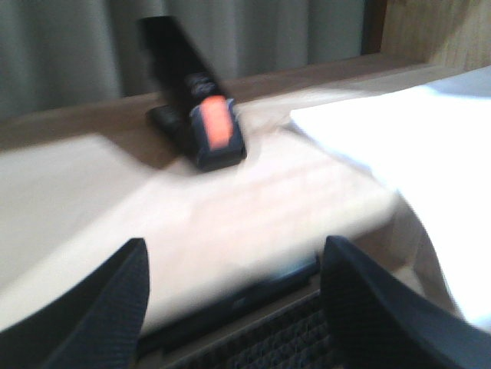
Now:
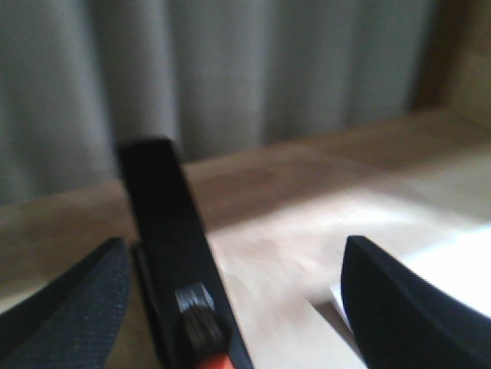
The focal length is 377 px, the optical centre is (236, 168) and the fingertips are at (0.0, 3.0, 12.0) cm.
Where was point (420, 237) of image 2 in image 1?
[354, 101]
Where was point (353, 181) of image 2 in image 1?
[308, 85]
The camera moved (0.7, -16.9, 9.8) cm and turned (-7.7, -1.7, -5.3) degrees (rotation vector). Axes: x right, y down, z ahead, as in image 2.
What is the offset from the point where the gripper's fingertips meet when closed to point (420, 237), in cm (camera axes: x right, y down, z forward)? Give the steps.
Same point in image 1: (354, 101)
Lens distortion: small
With the camera's turn undone = (354, 101) rotated by (7.7, 1.7, 5.3) degrees = (379, 59)
Disparity in y = 59 - 237 = -178 px
Pixels from centre = 59 - 168 = -109 px
Depth = (focal length × move down - pixels from centre × move ahead) / disparity = (377 × (-16.9) - (-109) × 9.8) / (-178) = (-6371.3 - (-1068.2)) / (-178) = -5303.1 / (-178) = 29.8 cm
Right of the camera ≈ 14.4 cm
Down from the camera ≈ 5.3 cm
From the fingertips = (right, down, depth) - fingertips = (14.4, 5.3, 29.8) - (0.0, 3.0, 12.0) = (14.4, 2.3, 17.8) cm
Would the fingertips close on that exact spot? no
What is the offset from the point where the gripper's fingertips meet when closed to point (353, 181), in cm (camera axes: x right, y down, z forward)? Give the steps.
Same point in image 1: (308, 85)
Lens distortion: small
With the camera's turn undone = (308, 85) rotated by (7.7, 1.7, 5.3) degrees = (333, 37)
Disparity in y = 37 - 181 = -144 px
Pixels from centre = 37 - 168 = -131 px
Depth = (focal length × move down - pixels from centre × move ahead) / disparity = (377 × (-16.9) - (-131) × 9.8) / (-144) = (-6371.3 - (-1283.8)) / (-144) = -5087.5 / (-144) = 35.3 cm
Right of the camera = (x - centre x) × depth / focal length = (353 - 236) × 35.3 / 377 = 11.0 cm
Down from the camera = (y - centre y) × depth / focal length = (181 - 168) × 35.3 / 377 = 1.2 cm
From the fingertips = (right, down, depth) - fingertips = (11.0, 1.2, 35.3) - (0.0, 3.0, 12.0) = (11.0, -1.8, 23.3) cm
Would the fingertips close on that exact spot? no
